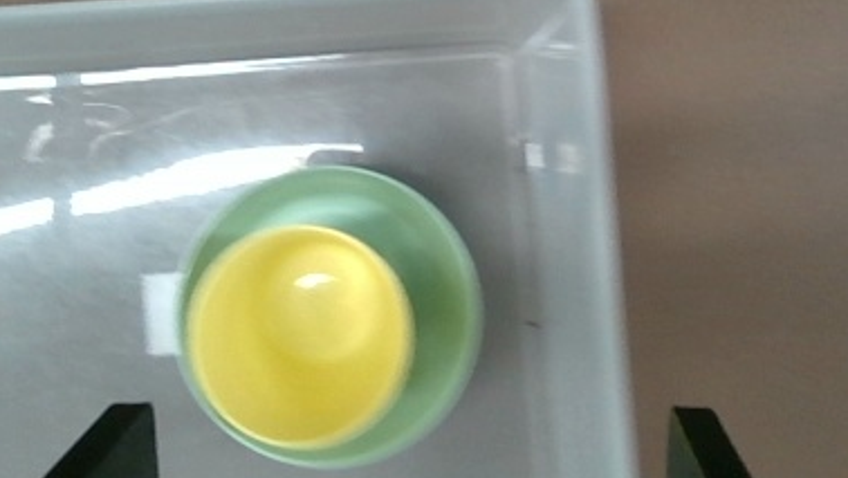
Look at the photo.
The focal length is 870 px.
the tub distance from lens (centimeters) = 30.6
the cup measured width (centimeters) = 8.0
camera depth of the cup (centimeters) = 34.3
the bowl z distance from camera (centimeters) = 34.8
